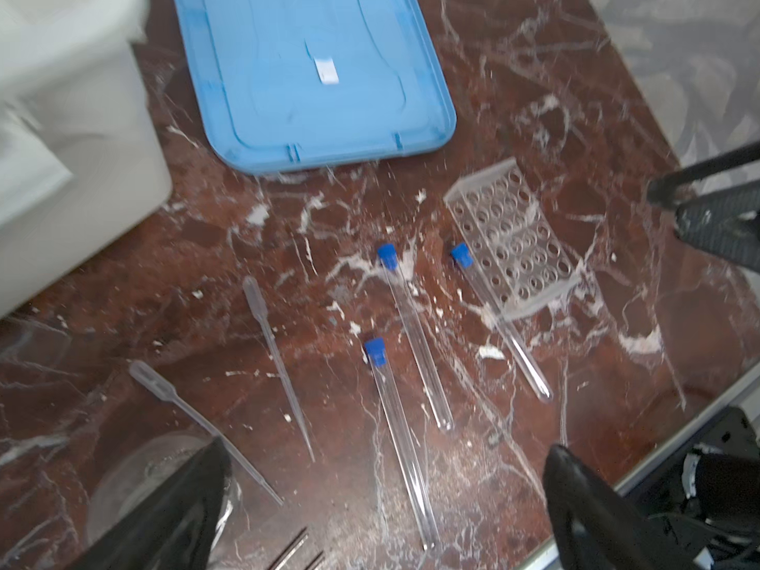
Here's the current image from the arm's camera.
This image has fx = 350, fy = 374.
### Gripper needs clearance from the blue lid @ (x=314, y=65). Right or left?
Right.

### Can you tell me if the blue lid is right or left of the plastic pipette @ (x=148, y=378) in this shot?
Right.

### Given the blue lid, is the plastic pipette down or up from it in the picture?
Down.

